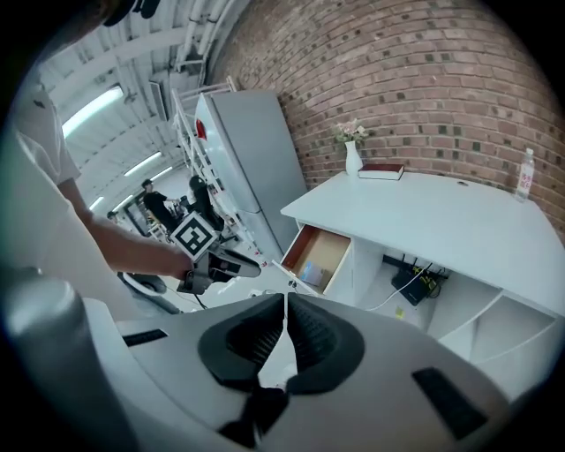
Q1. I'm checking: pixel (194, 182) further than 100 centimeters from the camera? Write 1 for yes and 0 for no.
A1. 1

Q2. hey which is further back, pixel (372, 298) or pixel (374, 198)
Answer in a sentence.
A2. From the camera's viewpoint, the farther of pixel (372, 298) and pixel (374, 198) is pixel (372, 298).

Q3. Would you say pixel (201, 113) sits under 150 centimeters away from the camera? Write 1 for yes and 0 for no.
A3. 1

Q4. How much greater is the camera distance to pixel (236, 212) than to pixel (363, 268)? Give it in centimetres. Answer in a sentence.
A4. The extra depth of pixel (236, 212) over pixel (363, 268) is 80.9 centimeters.

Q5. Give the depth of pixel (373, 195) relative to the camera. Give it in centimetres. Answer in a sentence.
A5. The camera depth at pixel (373, 195) is 51.4 centimeters.

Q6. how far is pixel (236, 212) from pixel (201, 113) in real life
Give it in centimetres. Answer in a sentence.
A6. The 3D distance between pixel (201, 113) and pixel (236, 212) comes to 101.3 centimeters.

